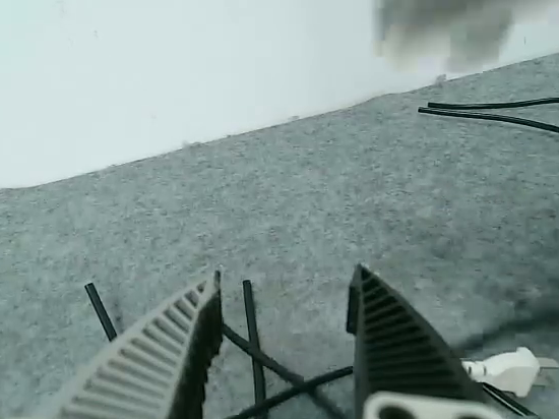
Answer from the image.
(1) Report the depth value at the loose plug at x=510, y=369. I need it in m. A rough figure will do.
Solution: 0.23
(2) distance camera the surface at x=201, y=79
I need it in m. A rough figure will do.
Solution: 0.46
(3) Check if the white wall at x=149, y=61 is closer to camera than the surface at x=313, y=266. Reply YES or NO.
Solution: NO
(4) Can you tell how far the surface at x=176, y=107 is from the camera in m? A rough figure will do.
Solution: 0.46
(5) Compute the depth of the surface at x=232, y=241 in camera coordinates. I need it in m. A rough figure will do.
Solution: 0.36
(6) Can you estimate how far the white wall at x=149, y=61 is from the loose plug at x=510, y=369 in m? A rough figure will do.
Solution: 0.38
(7) What's the distance between the surface at x=232, y=241 and the surface at x=100, y=14 in m? A rough figure will do.
Solution: 0.23
(8) depth check: the surface at x=100, y=14 vs the surface at x=273, y=110, which is farther
Solution: surface at x=273, y=110
